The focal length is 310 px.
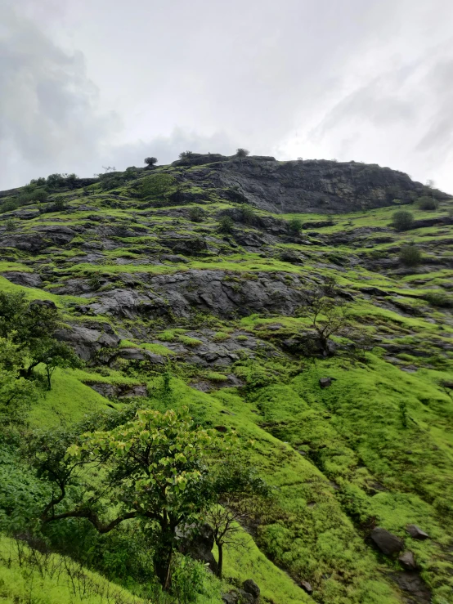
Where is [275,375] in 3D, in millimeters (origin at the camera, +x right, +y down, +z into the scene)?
(6396, 9515, 40094)

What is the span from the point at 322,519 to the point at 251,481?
1054 centimetres

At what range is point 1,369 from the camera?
1642 centimetres

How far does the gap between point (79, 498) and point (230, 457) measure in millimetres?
6204

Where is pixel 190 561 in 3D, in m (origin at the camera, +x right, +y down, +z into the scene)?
(-1.59, 11.39, 13.59)

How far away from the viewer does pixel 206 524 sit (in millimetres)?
15789

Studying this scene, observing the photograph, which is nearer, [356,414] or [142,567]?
[142,567]

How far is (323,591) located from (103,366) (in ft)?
93.7

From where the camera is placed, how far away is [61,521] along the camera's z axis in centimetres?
1230

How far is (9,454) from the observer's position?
50.0 ft

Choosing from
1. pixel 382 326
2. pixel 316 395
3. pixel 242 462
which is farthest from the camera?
pixel 382 326

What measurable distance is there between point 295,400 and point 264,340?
584 inches

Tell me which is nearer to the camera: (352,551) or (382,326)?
(352,551)

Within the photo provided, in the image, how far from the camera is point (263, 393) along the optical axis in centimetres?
3631

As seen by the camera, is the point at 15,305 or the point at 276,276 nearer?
the point at 15,305

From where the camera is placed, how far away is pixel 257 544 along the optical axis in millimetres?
18609

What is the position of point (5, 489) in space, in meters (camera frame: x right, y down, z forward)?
(-8.87, 7.54, 12.44)

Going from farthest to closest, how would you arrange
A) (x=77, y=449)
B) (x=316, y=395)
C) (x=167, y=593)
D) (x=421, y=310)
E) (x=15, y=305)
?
(x=421, y=310) → (x=316, y=395) → (x=15, y=305) → (x=167, y=593) → (x=77, y=449)

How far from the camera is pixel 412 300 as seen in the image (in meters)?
69.6

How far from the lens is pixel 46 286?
54875 mm

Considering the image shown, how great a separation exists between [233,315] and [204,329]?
8760 mm

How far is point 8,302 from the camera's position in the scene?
1182 inches

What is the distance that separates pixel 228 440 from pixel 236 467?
528 cm
